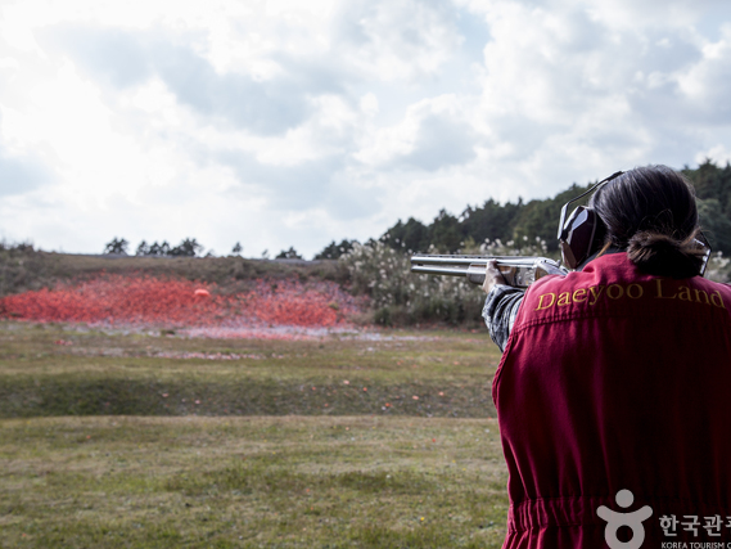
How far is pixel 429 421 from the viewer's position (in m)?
9.59

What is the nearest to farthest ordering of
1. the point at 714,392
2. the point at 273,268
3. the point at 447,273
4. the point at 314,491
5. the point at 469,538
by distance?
the point at 714,392
the point at 447,273
the point at 469,538
the point at 314,491
the point at 273,268

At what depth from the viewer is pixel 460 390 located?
37.4ft

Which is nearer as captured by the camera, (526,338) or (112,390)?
(526,338)

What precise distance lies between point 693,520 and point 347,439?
6.91 meters

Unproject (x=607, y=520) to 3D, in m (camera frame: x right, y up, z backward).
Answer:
(0.55, -0.55, -1.49)

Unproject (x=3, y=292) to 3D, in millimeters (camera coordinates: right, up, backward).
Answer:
(-12965, -645, -23297)

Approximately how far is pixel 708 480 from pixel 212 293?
77.7 feet

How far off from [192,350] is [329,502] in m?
9.72

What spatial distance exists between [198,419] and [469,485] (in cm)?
471

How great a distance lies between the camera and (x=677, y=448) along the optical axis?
149cm

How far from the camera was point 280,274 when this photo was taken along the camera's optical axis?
89.5ft

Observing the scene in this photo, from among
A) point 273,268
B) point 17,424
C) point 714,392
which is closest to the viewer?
point 714,392

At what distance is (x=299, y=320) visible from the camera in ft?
71.6

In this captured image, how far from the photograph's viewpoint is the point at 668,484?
1.50 m

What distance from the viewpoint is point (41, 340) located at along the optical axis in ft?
49.6

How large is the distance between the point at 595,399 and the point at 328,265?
2695 centimetres

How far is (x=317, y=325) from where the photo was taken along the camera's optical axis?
21225mm

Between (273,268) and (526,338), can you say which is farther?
(273,268)

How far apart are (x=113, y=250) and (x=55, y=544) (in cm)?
2910

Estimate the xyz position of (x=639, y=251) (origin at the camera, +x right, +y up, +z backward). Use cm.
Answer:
(67, 6, -160)

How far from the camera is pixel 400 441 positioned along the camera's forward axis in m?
8.02

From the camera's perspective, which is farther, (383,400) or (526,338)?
(383,400)
